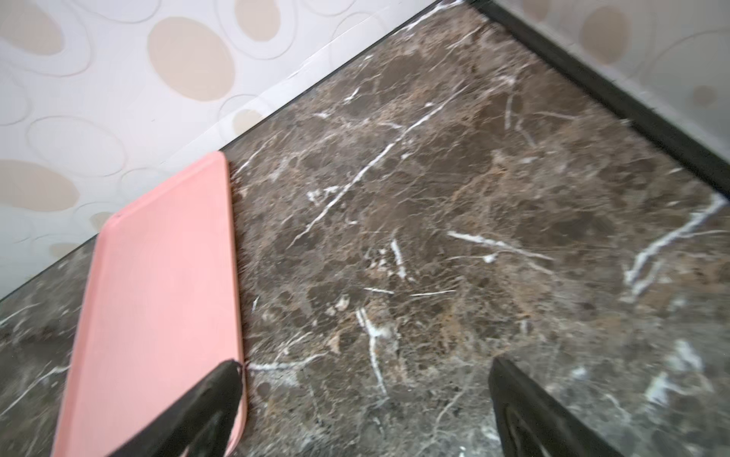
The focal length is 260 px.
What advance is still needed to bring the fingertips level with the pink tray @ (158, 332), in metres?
The gripper's remaining advance to be level with the pink tray @ (158, 332) is 0.173 m.
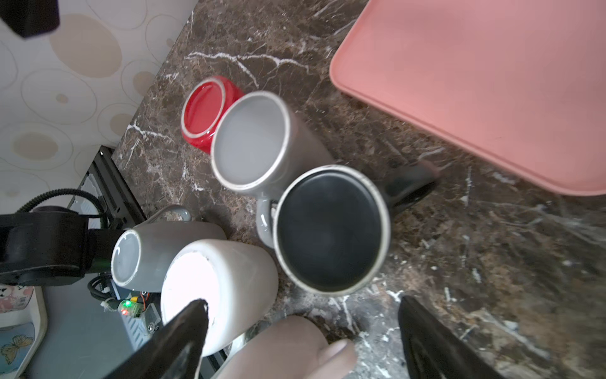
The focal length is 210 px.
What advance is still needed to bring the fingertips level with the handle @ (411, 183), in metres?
The gripper's remaining advance to be level with the handle @ (411, 183) is 0.062 m.
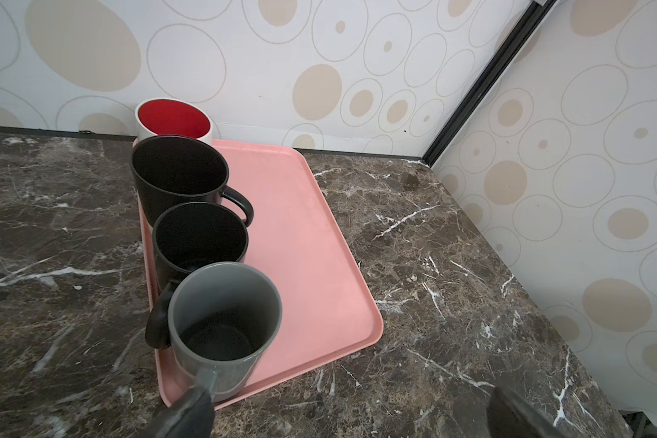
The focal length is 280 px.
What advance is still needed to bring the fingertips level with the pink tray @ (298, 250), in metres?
The gripper's remaining advance to be level with the pink tray @ (298, 250) is 0.310 m.
